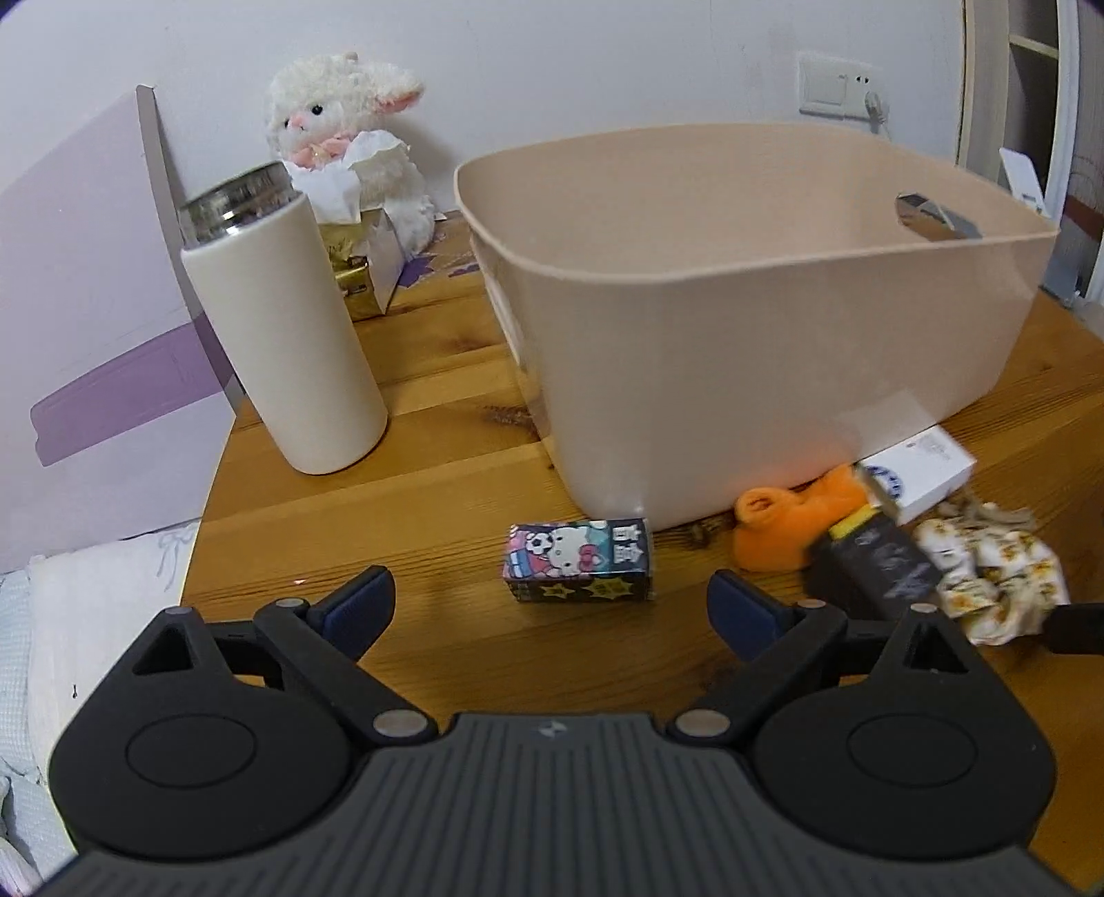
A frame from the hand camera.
Prompt: Compared to the orange cloth located at (x=793, y=517), is the small Hello Kitty box located at (x=578, y=560) more to the left or to the right in this photo?
Response: left

Prompt: To put the dark brown box located at (x=873, y=573) where the cream thermos is, should it go right or left in the photo?
Response: left

Prompt: Hey, how would you shift the small Hello Kitty box located at (x=578, y=560) so it ends up where the beige plastic bin located at (x=760, y=289) is? Use the camera's left/right, up/down and forward/back. Use m. No need to be exact. Use signs: + is right and up and forward.
Response: (0.04, 0.08, -0.05)

Prompt: If the floral scrunchie stays put, which way does the orange cloth located at (x=793, y=517) go to reach it, right or left?
Response: right

Prompt: Is the white plush lamb a place that the beige plastic bin located at (x=760, y=289) reaches by moving closer to the camera or farther from the camera?
Response: farther

Prompt: is the white plush lamb left or right of the orange cloth located at (x=793, y=517) in this picture?
Response: left

Prompt: is the floral scrunchie down or up from the cream thermos in the photo? one word answer
Response: down

